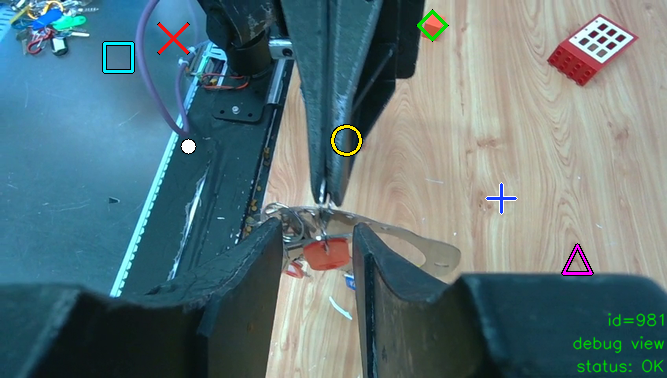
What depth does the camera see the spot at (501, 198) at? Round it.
16 inches
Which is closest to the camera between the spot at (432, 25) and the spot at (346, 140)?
the spot at (346, 140)
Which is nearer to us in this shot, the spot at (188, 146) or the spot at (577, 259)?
the spot at (577, 259)
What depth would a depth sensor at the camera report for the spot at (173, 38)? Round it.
21 inches
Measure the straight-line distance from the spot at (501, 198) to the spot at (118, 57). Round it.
23 inches
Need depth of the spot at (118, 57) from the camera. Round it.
21 inches
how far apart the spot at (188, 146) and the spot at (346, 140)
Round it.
15 inches
